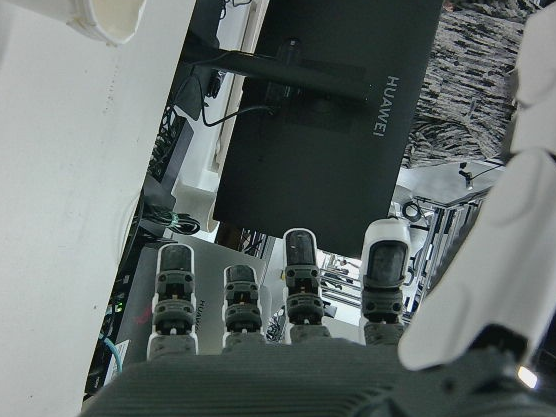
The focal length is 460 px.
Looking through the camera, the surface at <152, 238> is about 792 millimetres away.
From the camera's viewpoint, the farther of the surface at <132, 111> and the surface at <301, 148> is the surface at <301, 148>.
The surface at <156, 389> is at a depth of 93 millimetres.
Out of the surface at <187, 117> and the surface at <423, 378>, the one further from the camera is the surface at <187, 117>.
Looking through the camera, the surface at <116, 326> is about 742 millimetres away.
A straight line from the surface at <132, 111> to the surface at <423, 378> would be 542 millimetres long.
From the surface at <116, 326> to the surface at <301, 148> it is 425 millimetres.
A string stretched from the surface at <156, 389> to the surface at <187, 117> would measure 797 millimetres.
